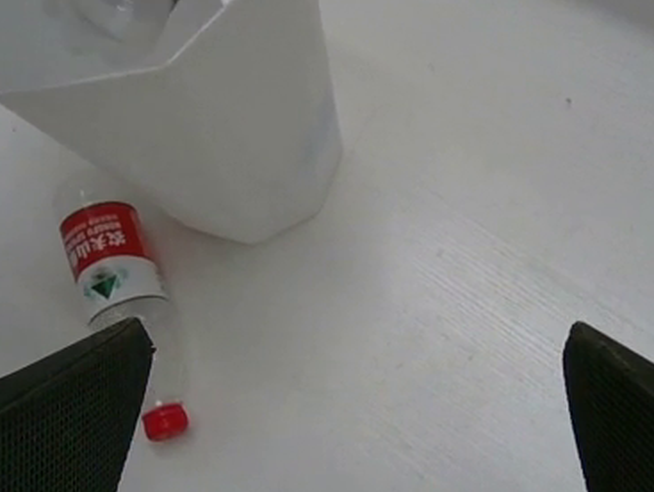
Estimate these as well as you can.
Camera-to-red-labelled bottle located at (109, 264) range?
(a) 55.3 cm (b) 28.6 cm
(a)

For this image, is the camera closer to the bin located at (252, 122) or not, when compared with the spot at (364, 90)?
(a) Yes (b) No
(a)

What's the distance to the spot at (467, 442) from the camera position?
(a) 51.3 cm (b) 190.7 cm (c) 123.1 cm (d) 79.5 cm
(a)

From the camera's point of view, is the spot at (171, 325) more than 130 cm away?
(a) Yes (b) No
(b)

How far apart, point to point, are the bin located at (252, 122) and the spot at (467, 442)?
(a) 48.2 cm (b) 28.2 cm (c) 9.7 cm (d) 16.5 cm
(b)

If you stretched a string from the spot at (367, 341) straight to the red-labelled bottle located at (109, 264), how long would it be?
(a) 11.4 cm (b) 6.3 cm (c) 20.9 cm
(c)

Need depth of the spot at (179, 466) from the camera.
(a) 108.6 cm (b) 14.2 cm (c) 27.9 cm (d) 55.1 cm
(d)

